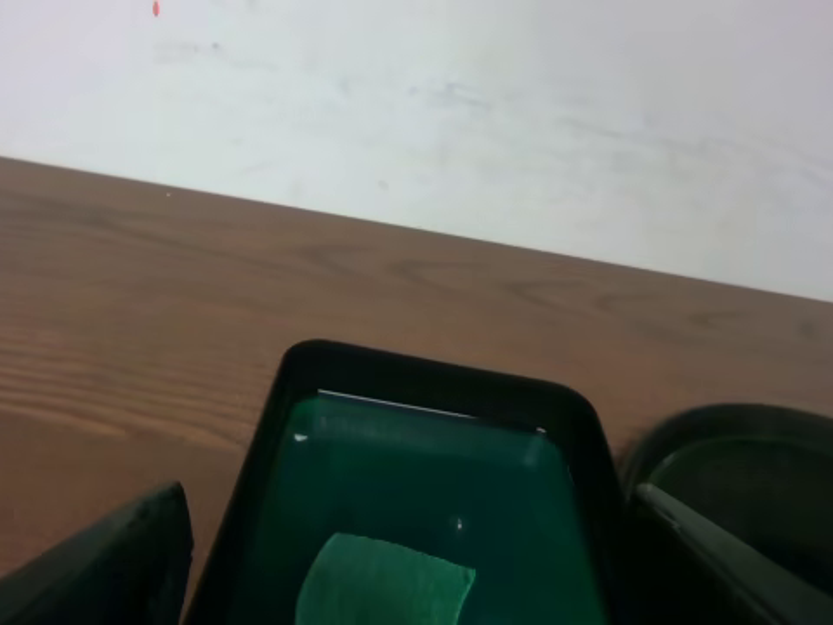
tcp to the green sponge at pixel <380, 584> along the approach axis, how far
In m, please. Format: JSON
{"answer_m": 0.087}
